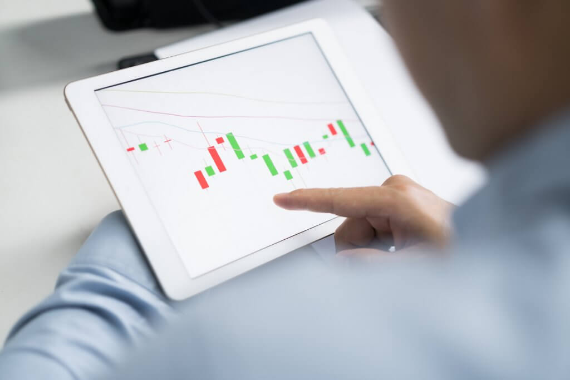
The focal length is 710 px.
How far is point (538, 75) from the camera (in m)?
0.387
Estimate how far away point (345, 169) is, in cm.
61.4
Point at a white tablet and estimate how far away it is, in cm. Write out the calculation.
Pixel: (233, 148)
Endpoints: (111, 182), (373, 108)
Span in the image = sqrt((373 - 111)^2 + (182 - 108)^2) = 272 px
True span ≈ 22.5 cm
Distance = focal length * true span / span in the image = 710 * 22.5 / 272 = 58.7 cm
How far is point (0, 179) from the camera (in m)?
0.642
